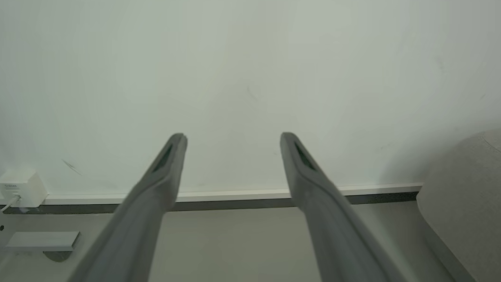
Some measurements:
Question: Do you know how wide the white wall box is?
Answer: 10.2 centimeters

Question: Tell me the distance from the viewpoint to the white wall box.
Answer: 56.4 centimeters

